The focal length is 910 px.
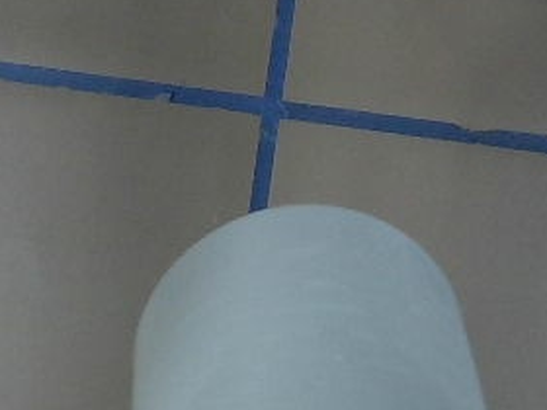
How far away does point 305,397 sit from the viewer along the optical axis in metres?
0.138

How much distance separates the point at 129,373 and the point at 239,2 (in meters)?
0.221

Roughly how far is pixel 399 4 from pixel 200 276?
14.11 inches

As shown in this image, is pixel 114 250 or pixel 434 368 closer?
pixel 434 368

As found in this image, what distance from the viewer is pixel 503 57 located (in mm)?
507

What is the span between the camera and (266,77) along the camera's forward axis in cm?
50.6

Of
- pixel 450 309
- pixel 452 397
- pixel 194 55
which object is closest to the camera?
pixel 452 397

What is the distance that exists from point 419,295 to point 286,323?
0.029 meters

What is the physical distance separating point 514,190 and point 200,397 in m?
0.401

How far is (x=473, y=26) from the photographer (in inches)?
19.85

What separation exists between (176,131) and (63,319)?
5.04 inches

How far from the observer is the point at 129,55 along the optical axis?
50.3 centimetres

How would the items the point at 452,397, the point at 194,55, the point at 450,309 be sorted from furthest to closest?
the point at 194,55
the point at 450,309
the point at 452,397

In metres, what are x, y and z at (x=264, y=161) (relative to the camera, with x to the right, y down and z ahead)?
(-0.005, -0.024, 0.513)

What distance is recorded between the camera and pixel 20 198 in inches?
20.20

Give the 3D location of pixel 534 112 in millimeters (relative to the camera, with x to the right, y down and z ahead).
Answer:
(144, -51, 512)

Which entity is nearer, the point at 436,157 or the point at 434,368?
the point at 434,368

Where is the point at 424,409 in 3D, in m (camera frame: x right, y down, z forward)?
(0.024, 0.032, 0.141)

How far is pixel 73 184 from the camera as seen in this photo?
1.682ft

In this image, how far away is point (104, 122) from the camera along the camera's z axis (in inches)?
19.99

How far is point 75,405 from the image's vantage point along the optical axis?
531 millimetres

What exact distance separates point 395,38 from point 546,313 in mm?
181

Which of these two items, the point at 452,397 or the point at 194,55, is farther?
the point at 194,55
